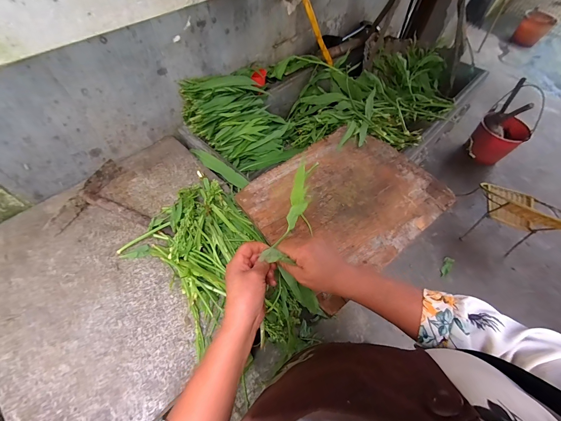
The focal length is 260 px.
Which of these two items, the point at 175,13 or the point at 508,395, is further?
the point at 175,13

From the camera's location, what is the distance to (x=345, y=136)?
80.2cm

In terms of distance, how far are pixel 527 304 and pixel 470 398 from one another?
175.7 cm

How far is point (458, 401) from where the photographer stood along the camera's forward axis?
19.1cm

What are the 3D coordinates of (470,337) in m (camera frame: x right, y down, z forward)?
(0.214, 0.142, 0.294)

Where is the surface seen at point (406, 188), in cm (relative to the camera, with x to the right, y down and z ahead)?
(34.0, -5.9, 70.9)

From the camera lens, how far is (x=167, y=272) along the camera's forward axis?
612 mm

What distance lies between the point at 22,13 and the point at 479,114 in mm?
2617

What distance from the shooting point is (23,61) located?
50.9 cm

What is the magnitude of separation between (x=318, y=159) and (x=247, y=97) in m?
0.322

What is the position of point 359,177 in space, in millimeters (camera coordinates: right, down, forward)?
(217, -90, 721)

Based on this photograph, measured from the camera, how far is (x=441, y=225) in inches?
63.83

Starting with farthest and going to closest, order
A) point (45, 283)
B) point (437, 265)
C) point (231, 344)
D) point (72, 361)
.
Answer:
point (437, 265) > point (45, 283) > point (72, 361) > point (231, 344)

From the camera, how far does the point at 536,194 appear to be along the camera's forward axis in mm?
1949

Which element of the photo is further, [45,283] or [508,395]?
[45,283]

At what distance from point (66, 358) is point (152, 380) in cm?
17.7

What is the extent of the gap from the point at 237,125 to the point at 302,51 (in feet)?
1.730

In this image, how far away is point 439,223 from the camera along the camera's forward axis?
162.8 centimetres

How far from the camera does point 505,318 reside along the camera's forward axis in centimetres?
31.2

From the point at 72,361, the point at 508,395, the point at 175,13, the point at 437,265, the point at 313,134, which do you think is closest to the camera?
the point at 508,395

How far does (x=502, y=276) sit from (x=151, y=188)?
182.8cm

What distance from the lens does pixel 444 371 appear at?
222 mm

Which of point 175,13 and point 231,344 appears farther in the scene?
point 175,13
